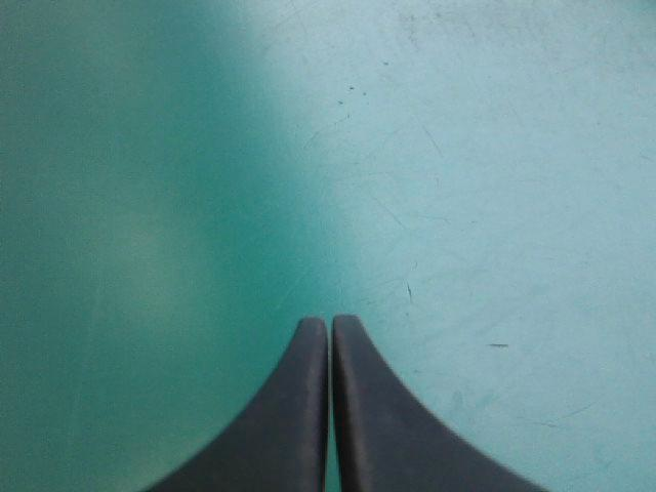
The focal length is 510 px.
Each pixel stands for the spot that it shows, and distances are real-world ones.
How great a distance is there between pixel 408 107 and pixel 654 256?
0.518 ft

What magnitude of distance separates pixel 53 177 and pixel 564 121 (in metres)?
0.331

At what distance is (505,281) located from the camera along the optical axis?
0.868 feet

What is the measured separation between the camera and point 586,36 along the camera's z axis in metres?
0.320

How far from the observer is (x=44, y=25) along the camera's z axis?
0.422 m

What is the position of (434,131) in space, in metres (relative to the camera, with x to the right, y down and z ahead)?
(0.068, -0.055, 0.311)

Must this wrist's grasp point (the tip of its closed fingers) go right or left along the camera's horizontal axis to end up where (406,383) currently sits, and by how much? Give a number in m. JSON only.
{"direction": "right", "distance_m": 0.039}

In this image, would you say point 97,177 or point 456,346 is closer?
point 456,346

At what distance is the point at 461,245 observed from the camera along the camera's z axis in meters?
0.277

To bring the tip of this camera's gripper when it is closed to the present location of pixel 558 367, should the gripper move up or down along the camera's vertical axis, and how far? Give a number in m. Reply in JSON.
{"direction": "down", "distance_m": 0.038}

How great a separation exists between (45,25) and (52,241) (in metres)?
0.206

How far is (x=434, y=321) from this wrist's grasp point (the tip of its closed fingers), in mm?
154

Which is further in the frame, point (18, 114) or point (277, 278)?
point (18, 114)

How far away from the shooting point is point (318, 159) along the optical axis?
0.318m

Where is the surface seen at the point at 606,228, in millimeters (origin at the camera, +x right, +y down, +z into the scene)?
(147, 4, 267)

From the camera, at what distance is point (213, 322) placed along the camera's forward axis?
28.5cm

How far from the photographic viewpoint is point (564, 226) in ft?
0.891

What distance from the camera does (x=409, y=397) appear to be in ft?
0.270

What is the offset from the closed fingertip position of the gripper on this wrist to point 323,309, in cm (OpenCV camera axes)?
(-0.2, 1.7, 15.6)

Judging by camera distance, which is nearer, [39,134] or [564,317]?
[564,317]

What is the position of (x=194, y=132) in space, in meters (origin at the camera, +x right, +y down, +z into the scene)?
(-0.088, -0.060, 0.346)

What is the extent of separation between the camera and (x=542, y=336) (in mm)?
250

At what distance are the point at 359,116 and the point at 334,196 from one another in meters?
0.059

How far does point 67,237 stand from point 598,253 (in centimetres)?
31.2

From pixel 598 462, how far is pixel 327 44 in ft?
0.953
